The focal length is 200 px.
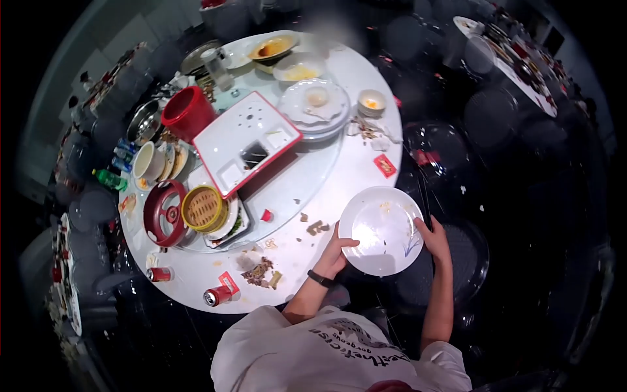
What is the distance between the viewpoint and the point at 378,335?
0.417 meters

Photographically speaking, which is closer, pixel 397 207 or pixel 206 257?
pixel 397 207

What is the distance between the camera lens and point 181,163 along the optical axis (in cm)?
75.7

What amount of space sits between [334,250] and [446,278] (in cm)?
26.9

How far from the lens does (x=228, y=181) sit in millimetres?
635

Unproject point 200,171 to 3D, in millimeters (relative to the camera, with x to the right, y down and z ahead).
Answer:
(-518, -134, 764)

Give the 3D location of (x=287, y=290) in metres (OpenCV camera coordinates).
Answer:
(-0.114, 0.327, 0.683)

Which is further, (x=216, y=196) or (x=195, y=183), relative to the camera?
(x=195, y=183)

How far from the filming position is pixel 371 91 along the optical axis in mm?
746

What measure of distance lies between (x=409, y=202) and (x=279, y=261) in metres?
0.483

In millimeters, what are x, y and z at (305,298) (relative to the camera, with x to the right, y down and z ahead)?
(-29, 223, 421)

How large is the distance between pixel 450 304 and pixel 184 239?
948 millimetres

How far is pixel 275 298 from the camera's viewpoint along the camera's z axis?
68.1cm

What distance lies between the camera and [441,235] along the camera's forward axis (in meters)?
0.389

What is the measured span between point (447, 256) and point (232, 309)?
2.489 feet

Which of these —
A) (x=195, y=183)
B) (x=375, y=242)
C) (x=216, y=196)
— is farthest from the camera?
(x=195, y=183)

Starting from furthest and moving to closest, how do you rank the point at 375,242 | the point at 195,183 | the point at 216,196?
the point at 195,183 > the point at 216,196 > the point at 375,242

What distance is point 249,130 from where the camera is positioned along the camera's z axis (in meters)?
0.687

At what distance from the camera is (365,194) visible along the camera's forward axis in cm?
47.8

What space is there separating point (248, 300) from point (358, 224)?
532 mm

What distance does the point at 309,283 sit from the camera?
43.5 cm

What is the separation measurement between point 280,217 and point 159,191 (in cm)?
63.0

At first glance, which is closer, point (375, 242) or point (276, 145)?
point (375, 242)
